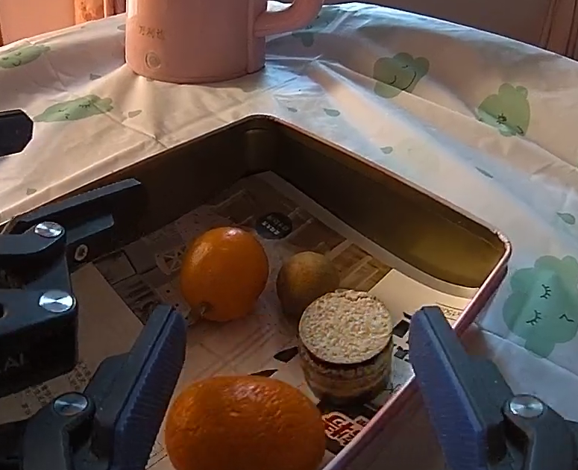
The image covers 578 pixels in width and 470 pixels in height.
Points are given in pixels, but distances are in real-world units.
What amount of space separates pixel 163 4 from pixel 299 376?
1.048 feet

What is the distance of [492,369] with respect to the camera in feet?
0.294

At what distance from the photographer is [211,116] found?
0.330 meters

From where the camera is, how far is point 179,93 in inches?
14.17

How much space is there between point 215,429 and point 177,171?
0.138 meters

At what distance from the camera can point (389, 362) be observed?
15.3cm

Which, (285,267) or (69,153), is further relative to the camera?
(69,153)

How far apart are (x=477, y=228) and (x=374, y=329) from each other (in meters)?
0.065

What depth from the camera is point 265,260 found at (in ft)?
0.601

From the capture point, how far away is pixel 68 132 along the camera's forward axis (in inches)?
12.05

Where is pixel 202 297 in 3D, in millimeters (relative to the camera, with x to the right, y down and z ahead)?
(-33, 24, 173)

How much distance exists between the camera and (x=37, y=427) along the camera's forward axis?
0.069 metres

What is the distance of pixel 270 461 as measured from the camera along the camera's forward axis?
0.111m

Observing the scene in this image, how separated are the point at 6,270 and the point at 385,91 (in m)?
0.324

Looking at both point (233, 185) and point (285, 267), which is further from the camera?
point (233, 185)

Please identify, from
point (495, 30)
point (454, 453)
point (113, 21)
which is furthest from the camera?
point (495, 30)

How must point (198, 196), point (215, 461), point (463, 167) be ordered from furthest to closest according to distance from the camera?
point (463, 167)
point (198, 196)
point (215, 461)

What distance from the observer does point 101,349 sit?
0.172 meters

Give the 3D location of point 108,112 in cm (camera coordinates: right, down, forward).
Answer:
(-14.3, -9.5, 33.2)

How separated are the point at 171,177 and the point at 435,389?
0.533 ft

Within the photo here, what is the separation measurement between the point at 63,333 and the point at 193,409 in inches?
1.85

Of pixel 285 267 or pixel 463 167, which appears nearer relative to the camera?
pixel 285 267

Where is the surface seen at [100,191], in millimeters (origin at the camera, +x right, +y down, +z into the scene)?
(-57, -12, 130)
